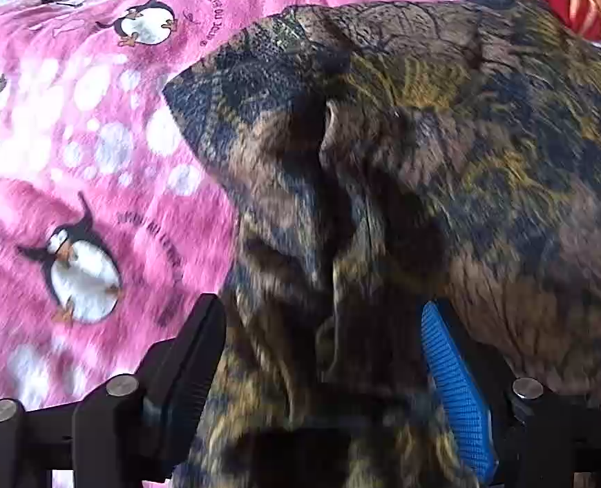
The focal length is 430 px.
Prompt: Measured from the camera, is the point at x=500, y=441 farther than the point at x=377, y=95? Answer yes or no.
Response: no

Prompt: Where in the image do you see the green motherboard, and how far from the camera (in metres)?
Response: I can't find the green motherboard in this picture.

